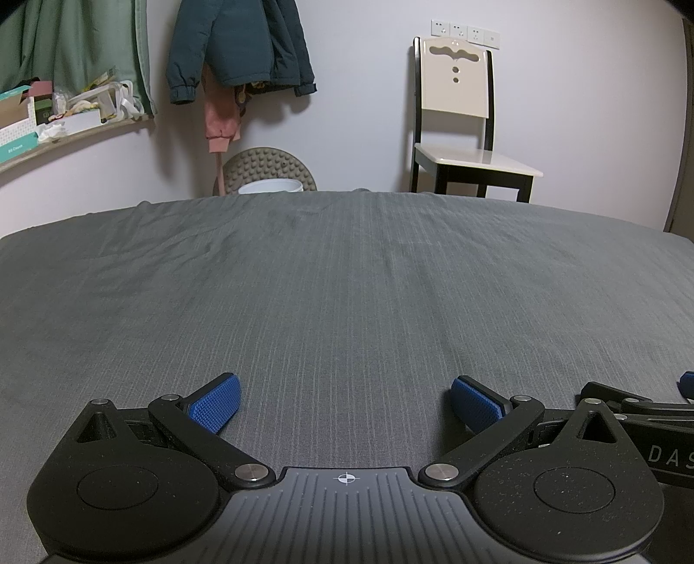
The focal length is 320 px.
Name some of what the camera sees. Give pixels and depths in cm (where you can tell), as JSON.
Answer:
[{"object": "white tub", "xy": [269, 186]}, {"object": "grey bedspread", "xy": [347, 277], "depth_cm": 22.3}, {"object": "dark teal jacket", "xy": [237, 40], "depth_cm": 73.4}]

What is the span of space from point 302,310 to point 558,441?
0.510ft

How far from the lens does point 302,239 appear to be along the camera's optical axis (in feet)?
0.890

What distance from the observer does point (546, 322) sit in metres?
0.184

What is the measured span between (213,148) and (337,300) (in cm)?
107.1

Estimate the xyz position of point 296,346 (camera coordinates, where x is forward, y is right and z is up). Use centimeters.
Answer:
(17.0, -2.7, -2.4)

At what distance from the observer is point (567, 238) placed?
0.300 m

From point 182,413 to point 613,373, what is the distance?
217 mm

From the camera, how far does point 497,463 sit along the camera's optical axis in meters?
0.062

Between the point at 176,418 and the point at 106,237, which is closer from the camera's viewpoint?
the point at 176,418

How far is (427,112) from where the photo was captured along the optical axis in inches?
47.10

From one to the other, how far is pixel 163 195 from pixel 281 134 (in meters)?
0.574

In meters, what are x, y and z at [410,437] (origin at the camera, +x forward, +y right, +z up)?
(0.125, 0.026, -0.056)

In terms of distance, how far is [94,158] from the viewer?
0.648 m

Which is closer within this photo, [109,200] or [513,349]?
[513,349]

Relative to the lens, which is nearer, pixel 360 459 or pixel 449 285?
pixel 360 459

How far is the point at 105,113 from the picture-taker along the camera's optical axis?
26.22 inches

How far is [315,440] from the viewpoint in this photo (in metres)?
0.125
